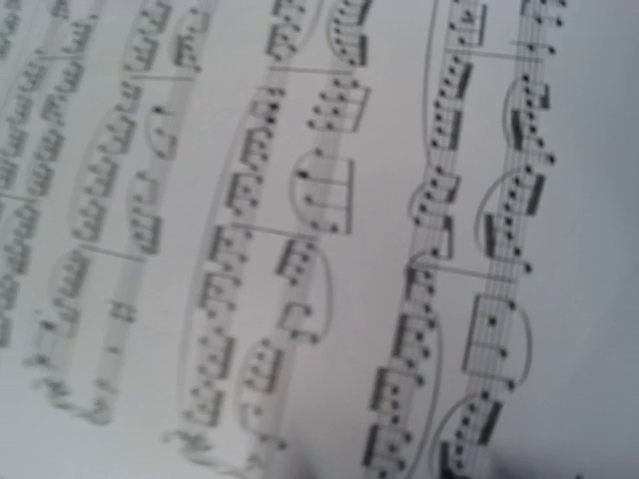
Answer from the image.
how far between the sheet @ (329, 220) and pixel (357, 346)
Report lengths in inches.
1.2
Of the two, pixel (30, 18) and the sheet @ (329, 220), which is closest to the camera?
sheet @ (329, 220)
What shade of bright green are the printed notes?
The notes aren't green; they are dark, close to black.
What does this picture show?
It shows a blurry, tilted close-up of printed sheet music with staves, beamed notes and curved slurs.
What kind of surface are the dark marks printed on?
They are printed on a pale, whitish-grey page.
Find the distance between pixel (44, 291) and the camera. Report lengths in inches.
5.6
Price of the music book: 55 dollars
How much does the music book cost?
55 dollars
